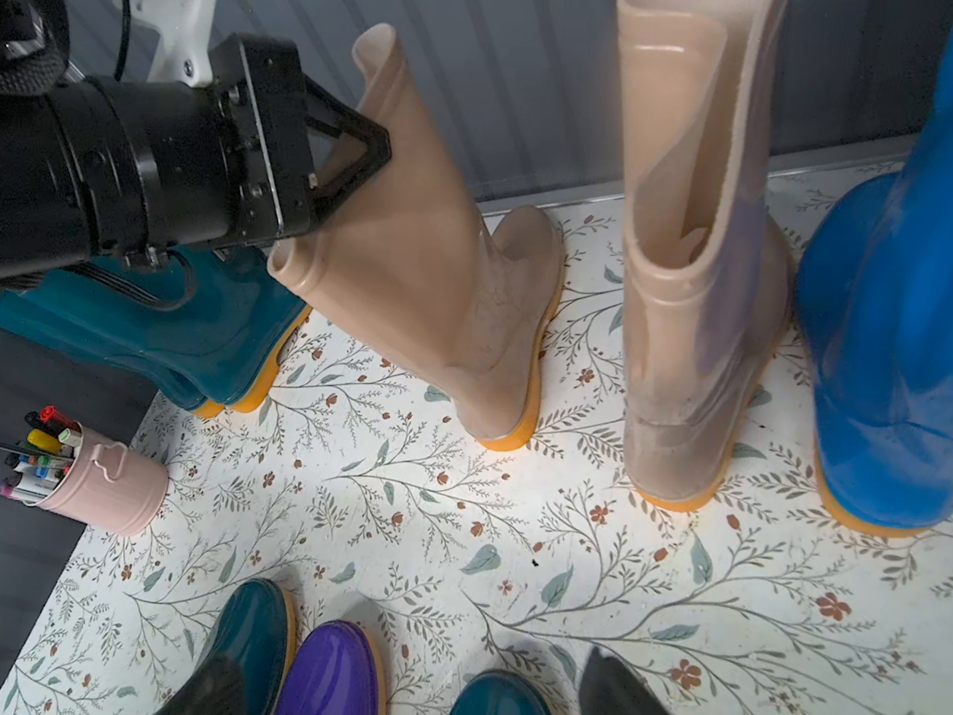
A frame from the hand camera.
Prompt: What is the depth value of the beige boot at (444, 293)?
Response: approx. 12.9 inches

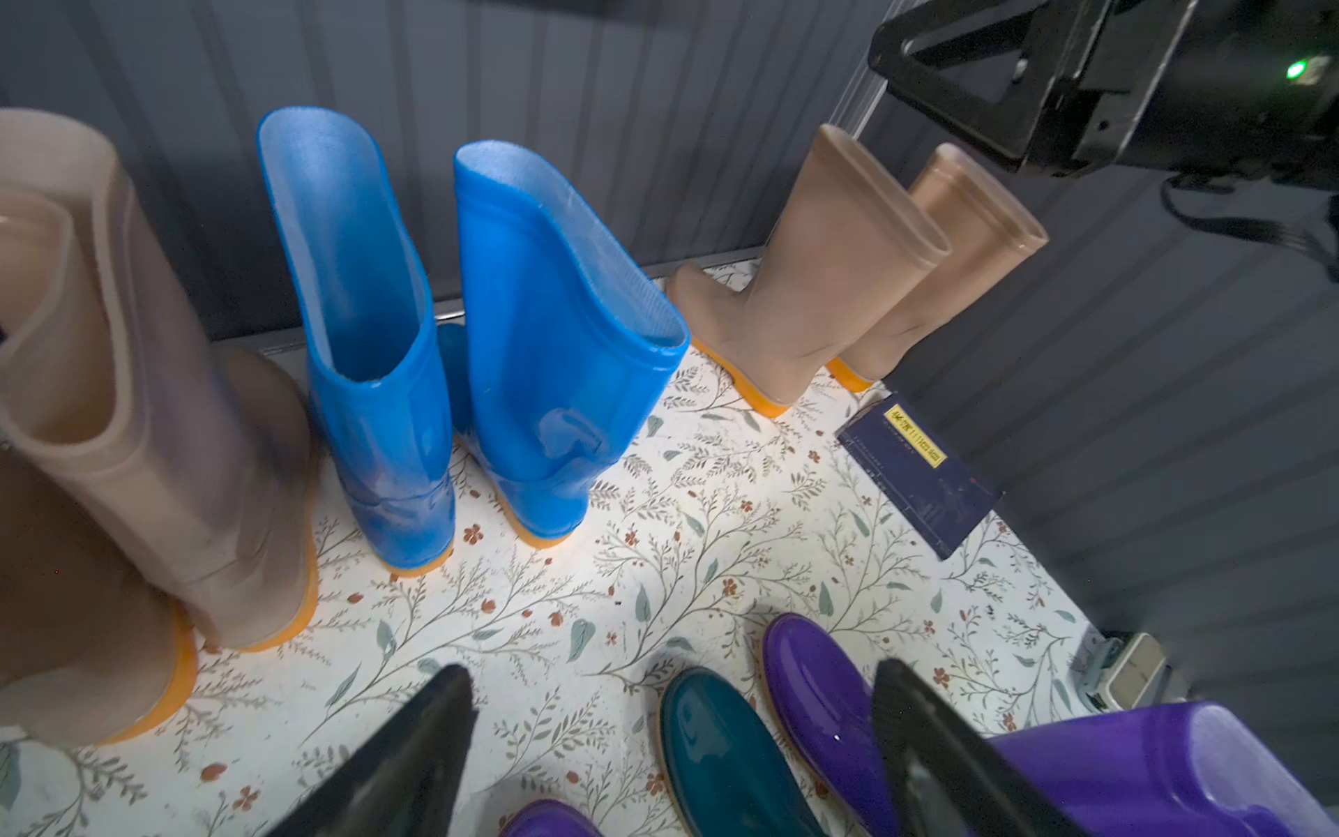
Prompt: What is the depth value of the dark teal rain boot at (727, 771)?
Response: approx. 12.9 inches

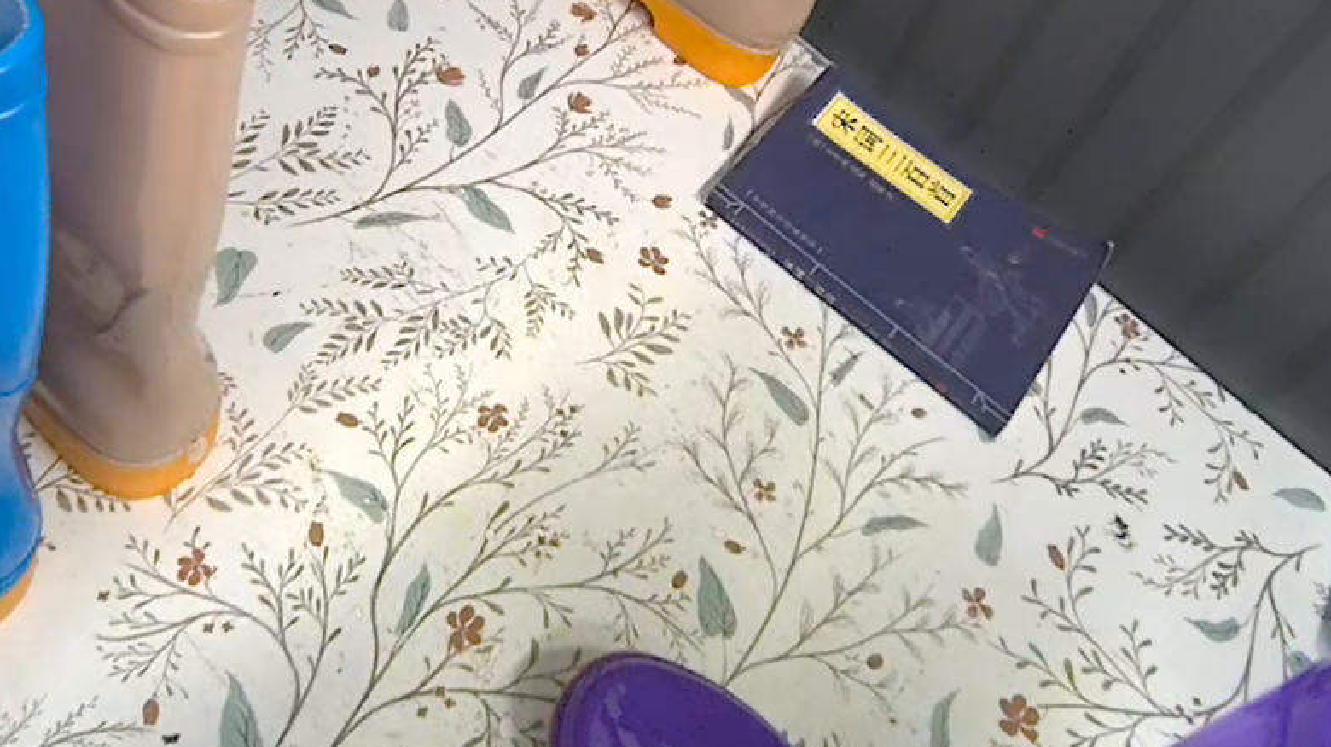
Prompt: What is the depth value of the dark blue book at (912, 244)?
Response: approx. 24.4 inches

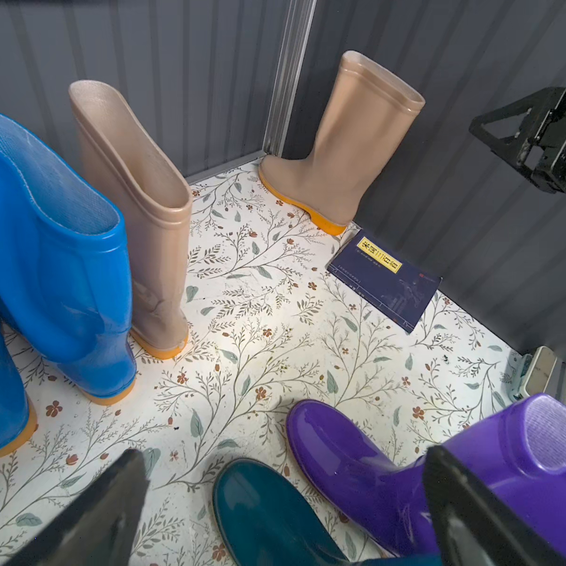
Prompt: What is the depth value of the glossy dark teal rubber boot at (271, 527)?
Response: approx. 11.7 inches

